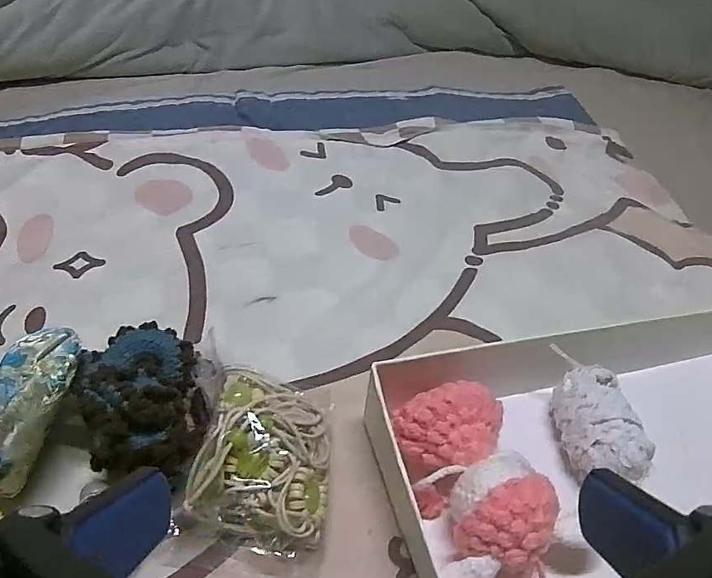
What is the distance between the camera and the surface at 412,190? 21.1 inches.
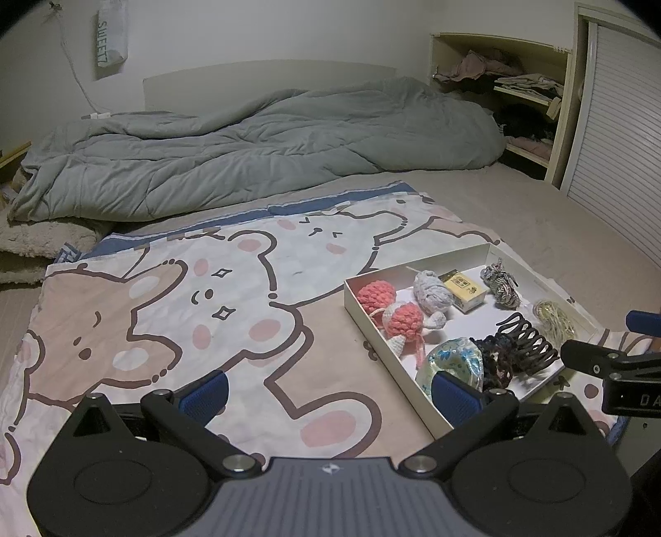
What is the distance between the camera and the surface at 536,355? 12.9 inches.
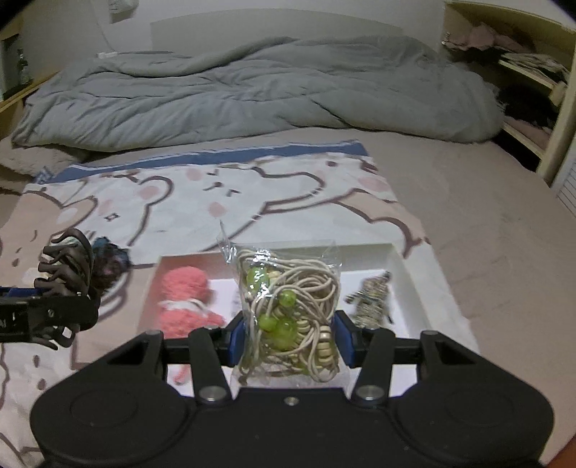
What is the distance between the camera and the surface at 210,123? 26.7 inches.
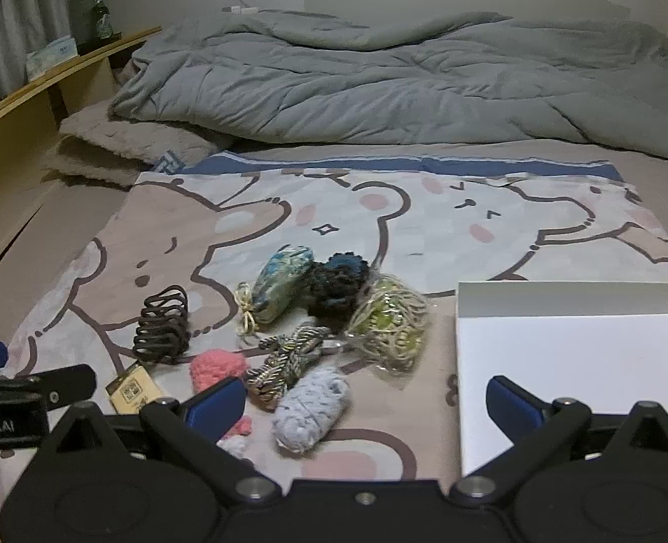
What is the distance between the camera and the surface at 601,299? 13.6 inches.
